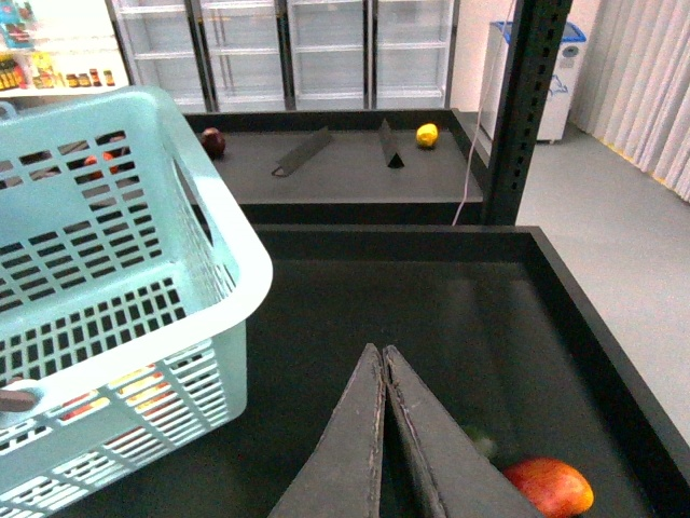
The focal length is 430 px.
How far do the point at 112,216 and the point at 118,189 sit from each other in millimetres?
33

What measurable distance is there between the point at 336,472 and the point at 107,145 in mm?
395

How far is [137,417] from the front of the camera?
246 mm

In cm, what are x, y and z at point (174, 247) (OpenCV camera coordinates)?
(-18.3, -1.8, 45.8)

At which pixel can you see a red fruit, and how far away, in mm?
(550, 486), 415 mm

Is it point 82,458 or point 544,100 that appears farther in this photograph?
point 544,100

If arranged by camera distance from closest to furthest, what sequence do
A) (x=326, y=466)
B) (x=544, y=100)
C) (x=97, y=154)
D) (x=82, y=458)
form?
(x=326, y=466)
(x=82, y=458)
(x=97, y=154)
(x=544, y=100)

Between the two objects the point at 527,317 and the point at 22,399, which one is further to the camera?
the point at 527,317

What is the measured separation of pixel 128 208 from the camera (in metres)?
0.417

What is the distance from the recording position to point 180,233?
16.98 inches

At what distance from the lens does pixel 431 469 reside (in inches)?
2.48

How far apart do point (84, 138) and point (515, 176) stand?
67.9cm

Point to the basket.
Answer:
(232,232)

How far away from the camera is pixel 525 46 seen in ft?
2.199

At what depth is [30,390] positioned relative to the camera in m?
0.180

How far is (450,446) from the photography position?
0.067 metres

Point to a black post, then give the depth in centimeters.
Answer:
[528, 108], 70.9 centimeters

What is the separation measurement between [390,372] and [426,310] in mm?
654

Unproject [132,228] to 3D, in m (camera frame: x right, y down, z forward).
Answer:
(-0.213, -0.036, 0.426)

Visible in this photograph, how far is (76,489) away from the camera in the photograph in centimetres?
28.1
